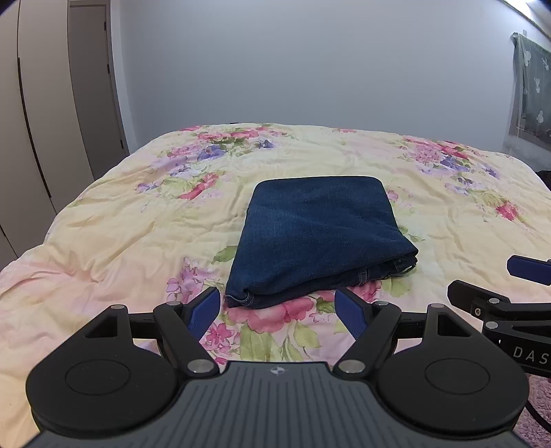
What is the distance between the camera and the floral bedspread near column 138, row 224, in cm?
Answer:
46 centimetres
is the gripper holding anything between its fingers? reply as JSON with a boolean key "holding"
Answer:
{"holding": false}
What's the camera depth reading for point column 81, row 103, in cm?
Answer:
165 centimetres
nearer the camera? point column 300, row 143 or point column 377, row 116
Answer:
Point column 300, row 143
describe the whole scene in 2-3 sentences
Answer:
A black gripper reaches in from the bottom of the view over a bed with a pale, flower-patterned cover. A dark navy piece of folded fabric lies near the middle of the bed. Behind it are a plain pale wall and a dark door or panel on the left.
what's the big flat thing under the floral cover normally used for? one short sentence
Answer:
It looks like a bed, which is normally used for sleeping.
